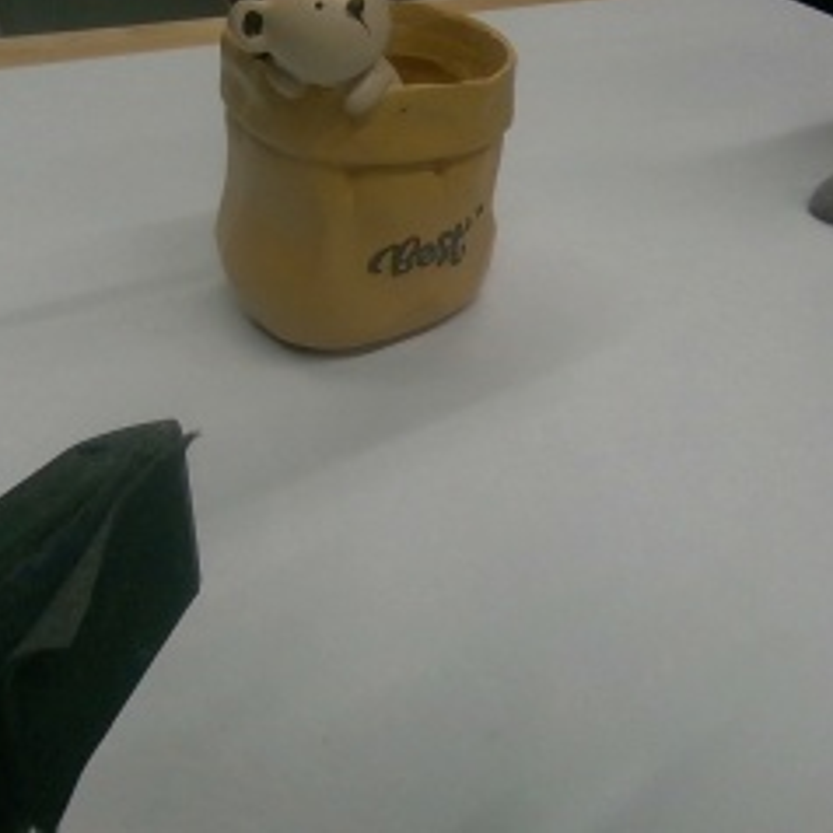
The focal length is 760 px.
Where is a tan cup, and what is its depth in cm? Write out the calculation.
Position in the image: (355, 211)
Endpoints: (230, 173), (496, 179)
Apparent size = sqrt((496 - 230)**2 + (179 - 173)**2) = 266 px
Real size ~ 7.2 cm
Distance = focal length * real size / apparent size = 760 * 7.2 / 266 = 20.6 cm
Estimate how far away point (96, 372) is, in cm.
20.7
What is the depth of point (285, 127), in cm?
17.9
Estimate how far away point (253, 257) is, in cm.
20.7
